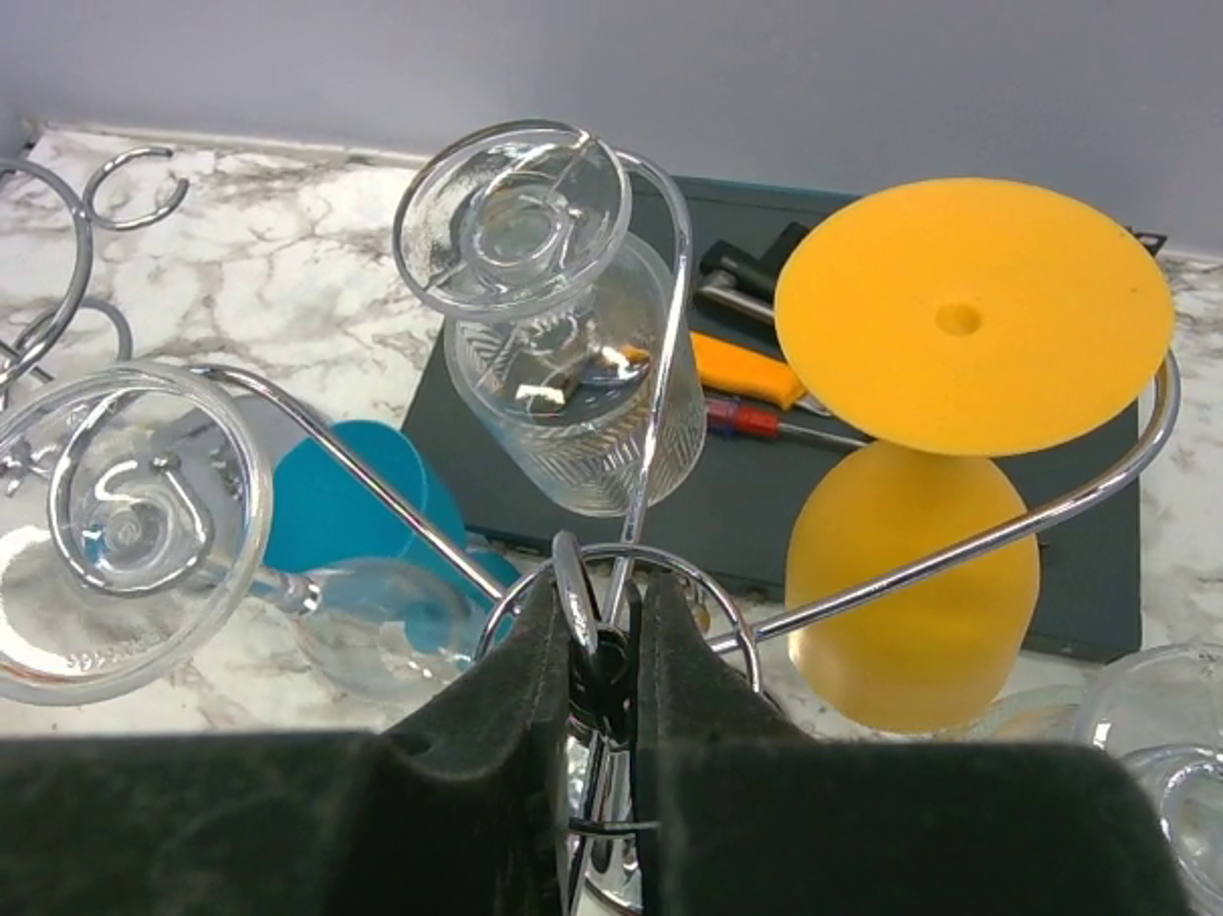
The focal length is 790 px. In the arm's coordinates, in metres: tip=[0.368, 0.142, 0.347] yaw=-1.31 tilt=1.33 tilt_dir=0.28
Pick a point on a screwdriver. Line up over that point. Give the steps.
Screwdriver: at (729, 414)
Spot straight below the gripper: (702, 782)
Gap right in the image ≈ 0.027 m
Gap up in the image ≈ 0.199 m
Image right, in the arm's axes = (cos(yaw), sin(yaw)) = (cos(-1.31), sin(-1.31)) = (0.258, -0.966)
Image up, in the arm's axes = (-sin(yaw), cos(yaw)) = (0.966, 0.258)
Move = gap right × image right + gap up × image up = 0.027 × (0.258, -0.966) + 0.199 × (0.966, 0.258) = (0.199, 0.025) m
New position = tip + move = (0.368, 0.142) + (0.199, 0.025) = (0.567, 0.167) m
Length of the move = √(0.199² + 0.025²) = 0.201 m
Lined up before moving (within 0.02 m)? 0.201 ≥ 0.02, so no
